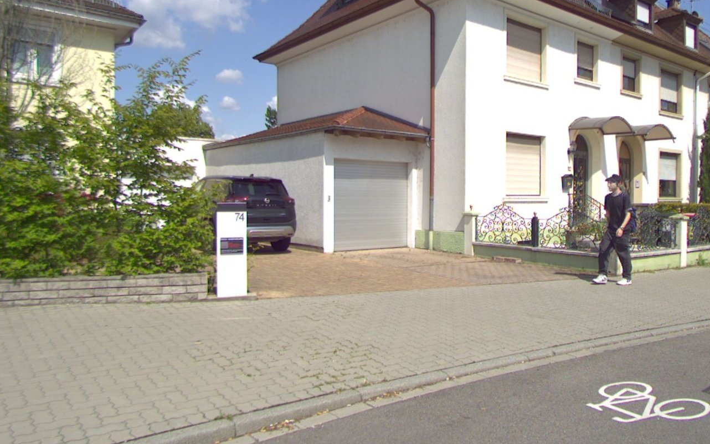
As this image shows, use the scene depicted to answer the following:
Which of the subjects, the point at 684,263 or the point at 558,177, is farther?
the point at 558,177

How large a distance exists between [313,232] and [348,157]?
6.12 ft

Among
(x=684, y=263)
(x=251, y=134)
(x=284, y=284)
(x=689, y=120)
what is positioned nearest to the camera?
(x=284, y=284)

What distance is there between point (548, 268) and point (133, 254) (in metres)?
7.26

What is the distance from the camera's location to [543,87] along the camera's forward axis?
46.7 feet

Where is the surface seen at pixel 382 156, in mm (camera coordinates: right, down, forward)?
(689, -1538, 13400)

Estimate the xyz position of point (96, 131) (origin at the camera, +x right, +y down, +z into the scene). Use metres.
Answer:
(-3.11, -1.06, 6.87)

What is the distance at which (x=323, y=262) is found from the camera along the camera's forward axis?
10.9m

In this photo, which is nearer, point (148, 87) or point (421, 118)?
point (148, 87)

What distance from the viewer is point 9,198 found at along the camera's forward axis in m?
6.57

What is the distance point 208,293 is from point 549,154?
34.8 ft

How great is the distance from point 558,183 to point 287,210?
7.54 meters

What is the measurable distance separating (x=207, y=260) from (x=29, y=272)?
196cm

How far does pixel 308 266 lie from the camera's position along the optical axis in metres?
10.3

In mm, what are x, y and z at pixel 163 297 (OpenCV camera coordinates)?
(-2308, 879, 6873)

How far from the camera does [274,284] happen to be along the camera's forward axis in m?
8.36

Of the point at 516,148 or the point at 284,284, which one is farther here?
the point at 516,148

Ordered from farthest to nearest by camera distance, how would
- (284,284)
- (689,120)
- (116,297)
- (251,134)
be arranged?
(689,120) > (251,134) > (284,284) > (116,297)

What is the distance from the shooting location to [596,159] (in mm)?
16032

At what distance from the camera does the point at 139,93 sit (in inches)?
280

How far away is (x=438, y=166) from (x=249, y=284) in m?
6.58

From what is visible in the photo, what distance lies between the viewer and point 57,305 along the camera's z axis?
256 inches

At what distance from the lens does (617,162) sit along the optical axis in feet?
54.2
